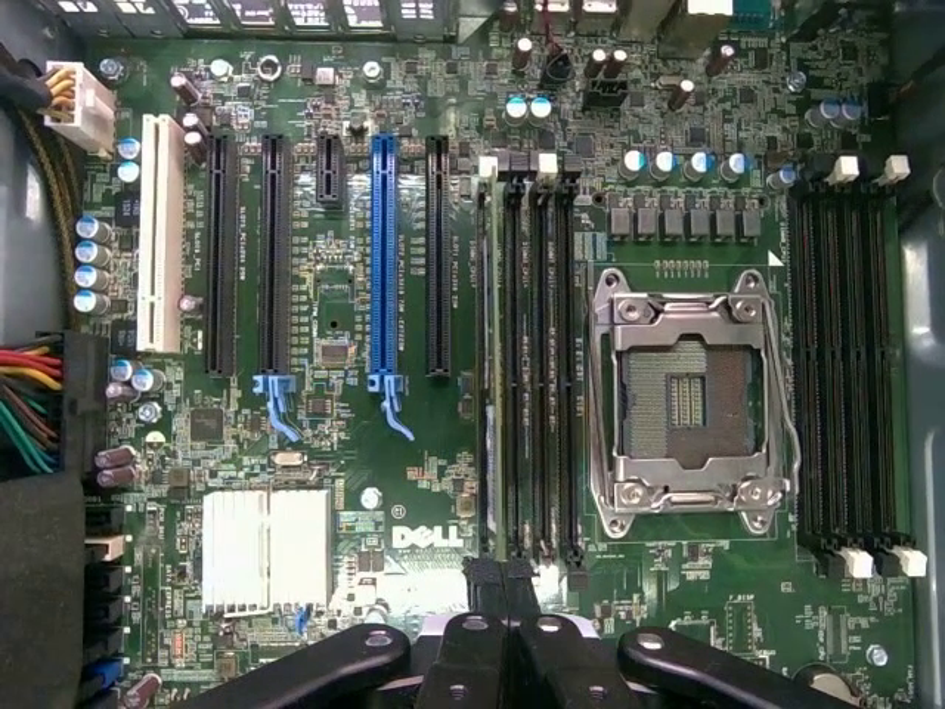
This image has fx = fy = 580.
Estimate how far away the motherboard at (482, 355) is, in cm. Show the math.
Actual size ≈ 31.0 cm
Edges: (112, 355), (901, 355)
Size in pixels = 901 - 112 = 789 px
Depth = focal length × actual size / size in pixels = 580 × 31.0 / 789 = 22.8 cm
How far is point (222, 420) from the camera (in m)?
0.220
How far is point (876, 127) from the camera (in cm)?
23.9
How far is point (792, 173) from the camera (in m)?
0.228
